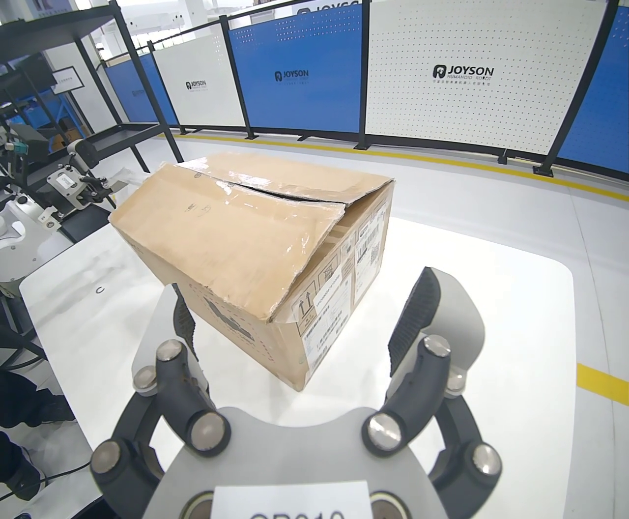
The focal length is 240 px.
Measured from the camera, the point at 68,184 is 39.4 cm away.
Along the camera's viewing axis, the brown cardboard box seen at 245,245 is 21.7 cm out.
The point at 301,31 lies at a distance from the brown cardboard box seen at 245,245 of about 266.6 cm.
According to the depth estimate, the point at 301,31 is 194.8 cm from the camera.
